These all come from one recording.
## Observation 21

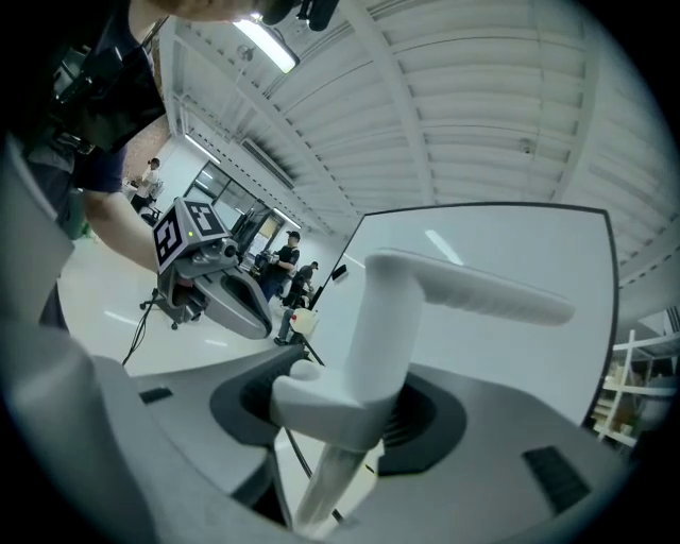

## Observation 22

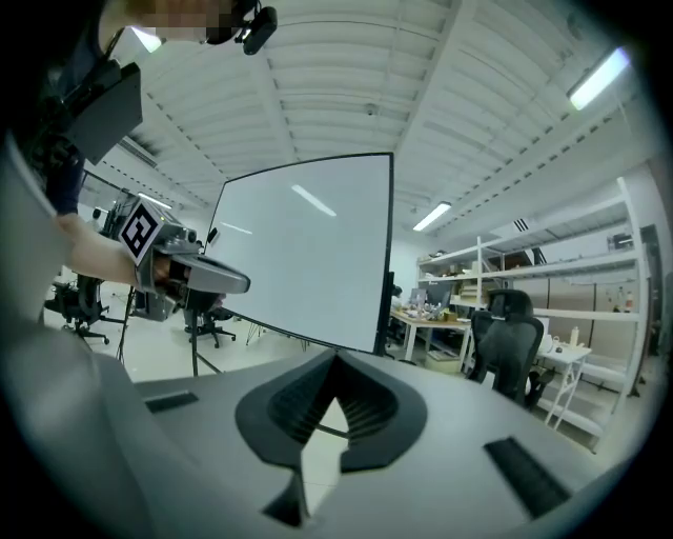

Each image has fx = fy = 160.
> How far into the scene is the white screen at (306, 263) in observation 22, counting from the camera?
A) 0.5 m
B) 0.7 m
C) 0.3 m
B) 0.7 m
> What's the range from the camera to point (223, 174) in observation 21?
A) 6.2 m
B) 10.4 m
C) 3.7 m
C) 3.7 m
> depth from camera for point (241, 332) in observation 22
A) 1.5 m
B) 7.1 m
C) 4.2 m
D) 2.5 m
D) 2.5 m
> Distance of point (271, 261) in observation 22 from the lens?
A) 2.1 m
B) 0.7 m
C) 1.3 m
B) 0.7 m
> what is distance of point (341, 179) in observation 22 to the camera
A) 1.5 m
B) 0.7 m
B) 0.7 m
